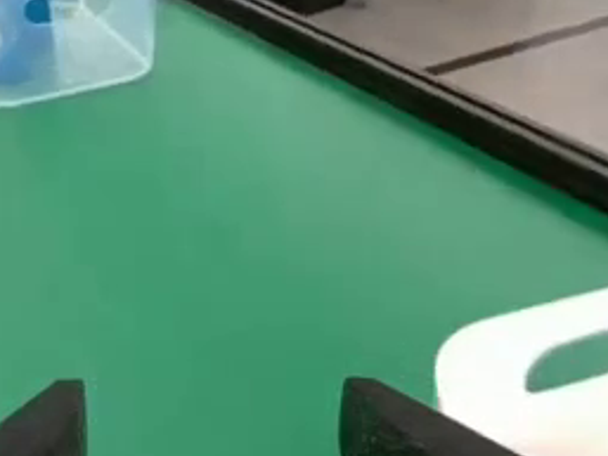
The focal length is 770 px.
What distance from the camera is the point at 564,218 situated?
393mm

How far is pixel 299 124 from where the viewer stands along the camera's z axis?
459mm

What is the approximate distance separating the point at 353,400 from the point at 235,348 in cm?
20.2

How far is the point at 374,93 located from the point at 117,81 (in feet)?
0.533

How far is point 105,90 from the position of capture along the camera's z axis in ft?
1.586

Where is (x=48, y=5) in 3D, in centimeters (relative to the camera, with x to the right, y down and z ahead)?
(-14.9, -13.1, 43.6)

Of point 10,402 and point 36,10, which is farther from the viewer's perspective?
point 36,10

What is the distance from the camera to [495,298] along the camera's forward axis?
1.112ft

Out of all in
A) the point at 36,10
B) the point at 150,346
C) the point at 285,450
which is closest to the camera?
the point at 285,450

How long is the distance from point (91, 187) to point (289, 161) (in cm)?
10.8

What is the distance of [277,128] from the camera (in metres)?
0.452

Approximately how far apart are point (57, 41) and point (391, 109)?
0.204m

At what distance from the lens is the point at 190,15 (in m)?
0.599

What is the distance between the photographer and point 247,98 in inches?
18.99

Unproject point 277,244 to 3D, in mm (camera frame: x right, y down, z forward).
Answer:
(-14, 8, 359)

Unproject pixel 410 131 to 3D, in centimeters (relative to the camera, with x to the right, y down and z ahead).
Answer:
(5.6, -5.4, 45.7)

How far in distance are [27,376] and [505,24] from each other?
2.887 metres

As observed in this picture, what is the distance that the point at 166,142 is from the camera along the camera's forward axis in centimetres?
43.3

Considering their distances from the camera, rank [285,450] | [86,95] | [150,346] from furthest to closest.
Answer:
[86,95] > [150,346] > [285,450]

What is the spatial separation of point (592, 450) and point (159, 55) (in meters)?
0.389

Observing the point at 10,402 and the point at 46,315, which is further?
the point at 46,315

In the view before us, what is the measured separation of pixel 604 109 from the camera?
241.4 centimetres

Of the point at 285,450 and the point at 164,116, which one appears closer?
the point at 285,450
